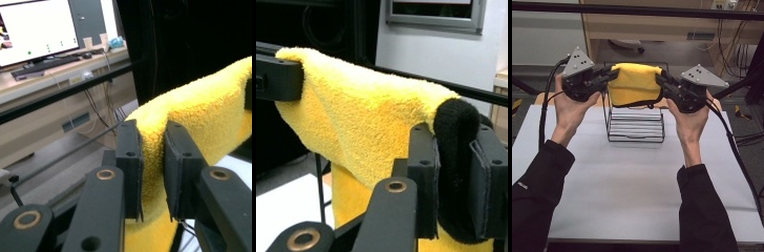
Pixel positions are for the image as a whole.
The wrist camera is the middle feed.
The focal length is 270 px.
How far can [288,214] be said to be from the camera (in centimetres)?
54.7

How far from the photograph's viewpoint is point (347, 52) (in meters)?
1.583

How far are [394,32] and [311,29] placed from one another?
18.98 inches

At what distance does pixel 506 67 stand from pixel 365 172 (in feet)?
4.710

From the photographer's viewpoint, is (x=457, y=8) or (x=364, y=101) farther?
(x=457, y=8)

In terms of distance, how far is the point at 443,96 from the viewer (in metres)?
0.093

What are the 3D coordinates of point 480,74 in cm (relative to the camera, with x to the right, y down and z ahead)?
(51.4, -27.1, 133.5)

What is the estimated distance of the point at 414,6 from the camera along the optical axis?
4.938 ft

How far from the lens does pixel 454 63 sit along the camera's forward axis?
1.426 meters

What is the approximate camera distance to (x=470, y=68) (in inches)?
53.77

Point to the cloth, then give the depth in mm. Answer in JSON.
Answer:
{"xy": [454, 164], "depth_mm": 85}

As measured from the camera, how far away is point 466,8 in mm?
1283

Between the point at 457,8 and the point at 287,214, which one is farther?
the point at 457,8

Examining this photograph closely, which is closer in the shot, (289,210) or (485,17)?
(289,210)

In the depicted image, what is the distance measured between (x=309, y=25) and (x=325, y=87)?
144.6 centimetres

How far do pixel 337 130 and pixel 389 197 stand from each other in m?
0.105

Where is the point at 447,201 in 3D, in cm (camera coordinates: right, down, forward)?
(2.2, 2.5, 8.7)

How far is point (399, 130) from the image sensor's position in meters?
0.117
